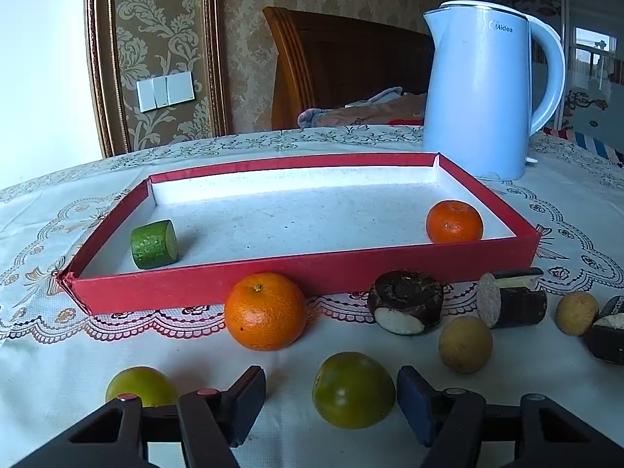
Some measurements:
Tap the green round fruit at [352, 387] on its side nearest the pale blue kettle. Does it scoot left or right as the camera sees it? Left.
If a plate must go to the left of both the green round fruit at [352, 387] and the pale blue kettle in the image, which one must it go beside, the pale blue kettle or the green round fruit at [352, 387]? The green round fruit.
